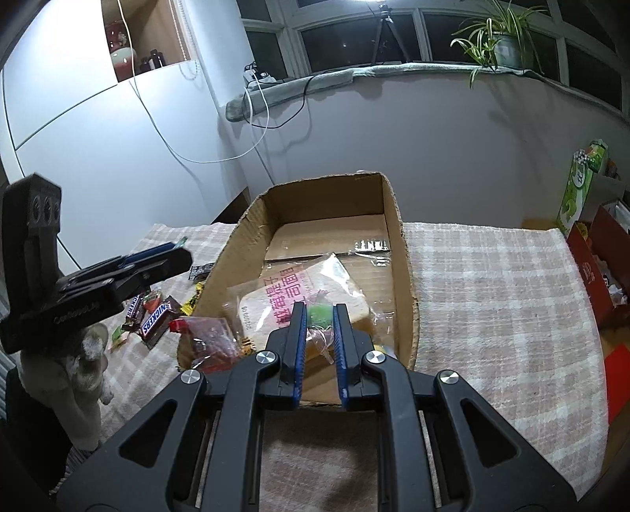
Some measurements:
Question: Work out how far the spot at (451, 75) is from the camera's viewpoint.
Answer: 0.393 m

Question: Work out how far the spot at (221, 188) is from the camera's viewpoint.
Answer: 0.735 m

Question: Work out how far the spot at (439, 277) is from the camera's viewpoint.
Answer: 0.220 m

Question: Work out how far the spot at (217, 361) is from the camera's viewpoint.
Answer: 0.135 m

